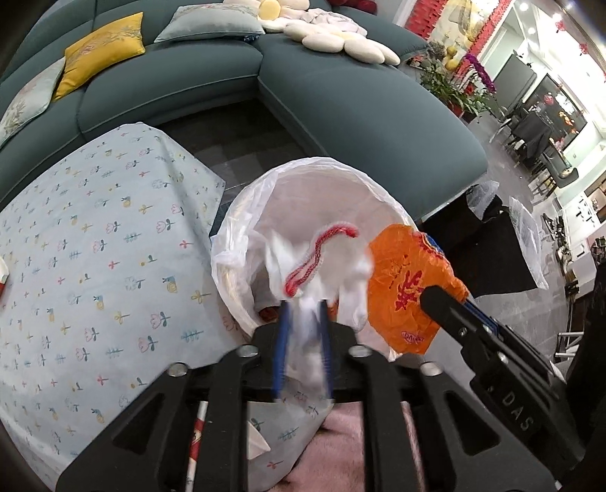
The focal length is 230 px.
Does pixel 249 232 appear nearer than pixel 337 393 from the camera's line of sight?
No

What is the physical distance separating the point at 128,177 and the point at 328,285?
1.020ft

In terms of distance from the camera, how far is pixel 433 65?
3.583ft

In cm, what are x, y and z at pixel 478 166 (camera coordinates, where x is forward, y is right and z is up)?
(67.0, 66.6, 30.5)

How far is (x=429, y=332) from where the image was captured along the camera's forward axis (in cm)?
12.8

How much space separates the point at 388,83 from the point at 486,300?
104.8 centimetres

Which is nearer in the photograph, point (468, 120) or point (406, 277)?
point (406, 277)

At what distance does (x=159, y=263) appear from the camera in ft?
0.712

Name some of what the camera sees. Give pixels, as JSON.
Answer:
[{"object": "white rag", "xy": [281, 260]}, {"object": "lined bin", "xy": [264, 212]}]

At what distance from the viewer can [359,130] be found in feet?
1.631

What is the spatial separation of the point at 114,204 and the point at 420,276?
34.7cm

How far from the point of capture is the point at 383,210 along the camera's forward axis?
0.308m

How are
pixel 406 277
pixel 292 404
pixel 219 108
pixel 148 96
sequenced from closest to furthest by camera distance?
1. pixel 406 277
2. pixel 292 404
3. pixel 148 96
4. pixel 219 108

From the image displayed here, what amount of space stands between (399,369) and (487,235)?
874mm

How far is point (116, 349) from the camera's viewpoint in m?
0.165

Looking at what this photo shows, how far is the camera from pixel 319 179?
302 millimetres

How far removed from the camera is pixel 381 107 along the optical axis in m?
0.539

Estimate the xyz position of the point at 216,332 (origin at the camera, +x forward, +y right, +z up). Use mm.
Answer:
(203, -83, -83)
